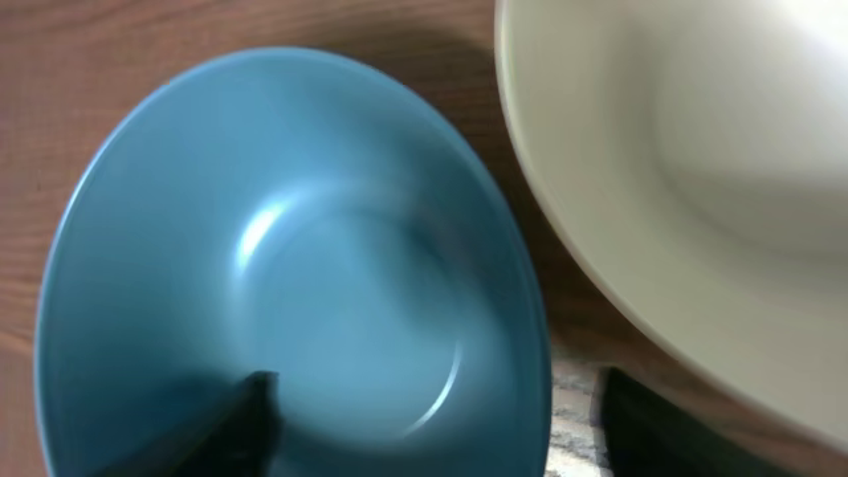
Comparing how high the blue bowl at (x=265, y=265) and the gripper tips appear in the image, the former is higher.
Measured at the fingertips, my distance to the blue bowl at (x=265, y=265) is 12.5 centimeters.
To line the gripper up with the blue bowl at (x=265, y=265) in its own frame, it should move 7.3 centimeters left and 2.4 centimeters down.
